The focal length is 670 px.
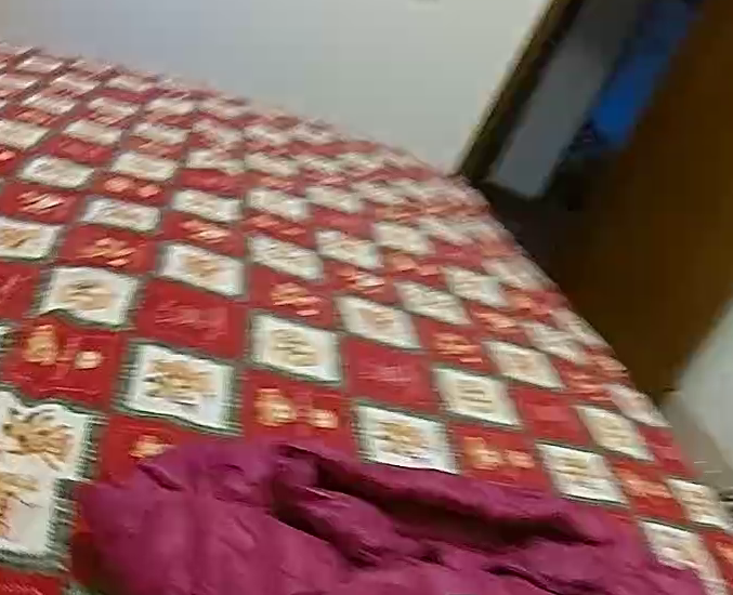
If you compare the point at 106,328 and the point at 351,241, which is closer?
the point at 106,328

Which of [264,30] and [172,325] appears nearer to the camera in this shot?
[172,325]

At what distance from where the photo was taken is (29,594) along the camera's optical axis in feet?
0.939

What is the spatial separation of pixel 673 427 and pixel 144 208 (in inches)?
89.41

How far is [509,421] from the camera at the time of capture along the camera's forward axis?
0.652 m

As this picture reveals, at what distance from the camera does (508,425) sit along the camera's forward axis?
25.30 inches

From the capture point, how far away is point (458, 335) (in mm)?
776

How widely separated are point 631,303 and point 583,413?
84.92 inches

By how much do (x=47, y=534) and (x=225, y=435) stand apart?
163 mm

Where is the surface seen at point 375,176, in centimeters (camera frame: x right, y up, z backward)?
(1.4, 23.2, -126.0)

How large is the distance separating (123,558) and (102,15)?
84.15 inches

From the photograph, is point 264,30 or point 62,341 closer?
point 62,341

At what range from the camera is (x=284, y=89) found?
230.0 cm

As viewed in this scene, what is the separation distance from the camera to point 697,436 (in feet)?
7.431

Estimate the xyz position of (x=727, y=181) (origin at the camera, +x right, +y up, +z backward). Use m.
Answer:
(1.408, 0.529, -2.367)

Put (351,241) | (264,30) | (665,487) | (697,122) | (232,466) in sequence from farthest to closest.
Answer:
(697,122) → (264,30) → (351,241) → (665,487) → (232,466)

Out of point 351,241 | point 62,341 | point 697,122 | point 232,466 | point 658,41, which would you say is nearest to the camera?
point 232,466

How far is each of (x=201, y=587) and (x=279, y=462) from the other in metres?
0.129

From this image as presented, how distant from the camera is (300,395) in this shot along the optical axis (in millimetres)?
546

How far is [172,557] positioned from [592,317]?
2829 mm

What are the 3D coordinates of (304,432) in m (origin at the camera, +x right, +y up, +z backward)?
(-0.048, -0.103, -0.505)

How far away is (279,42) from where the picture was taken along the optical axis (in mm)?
2209

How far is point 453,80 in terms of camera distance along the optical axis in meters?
2.451
